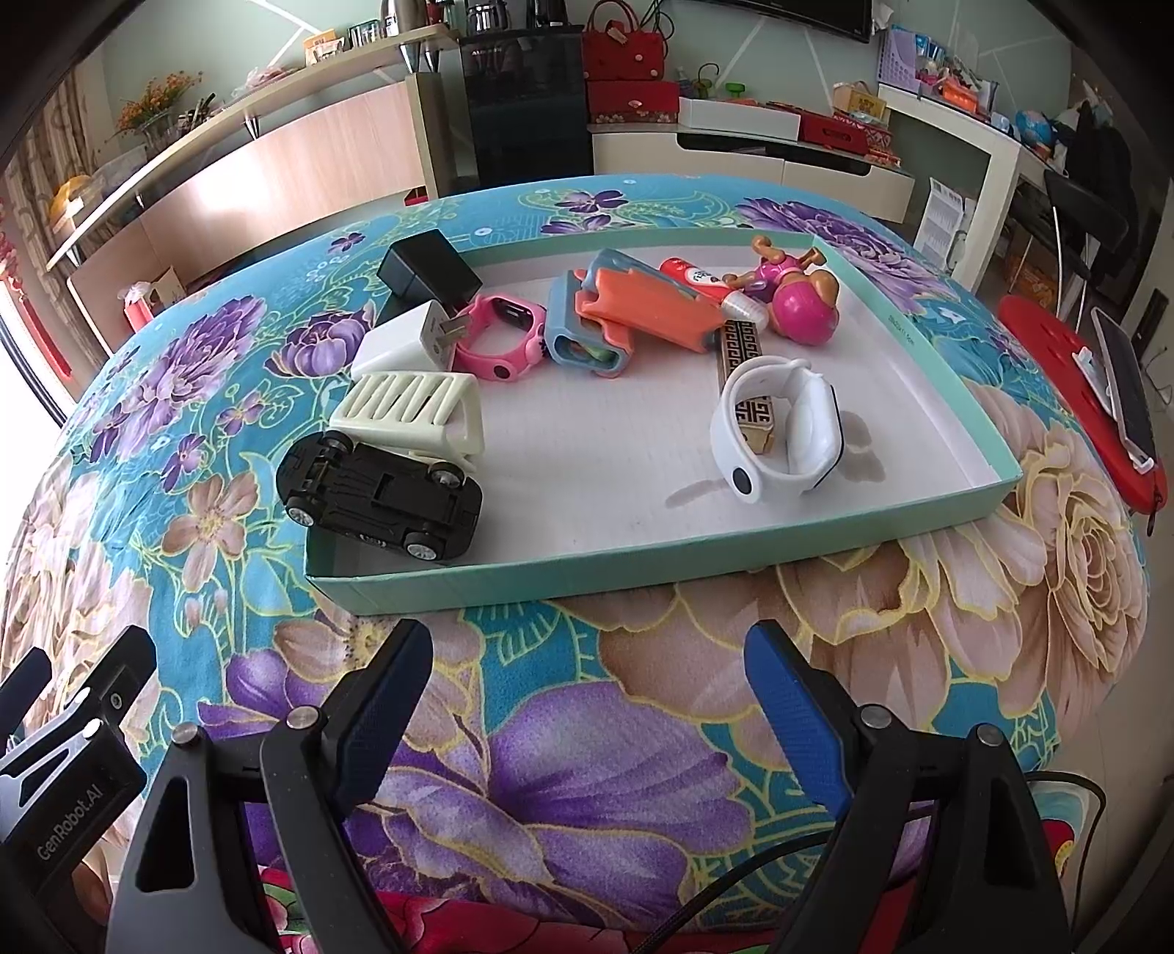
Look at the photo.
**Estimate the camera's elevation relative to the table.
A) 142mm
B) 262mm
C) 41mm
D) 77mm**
A)

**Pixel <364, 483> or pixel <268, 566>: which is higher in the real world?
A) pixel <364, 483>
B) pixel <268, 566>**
A)

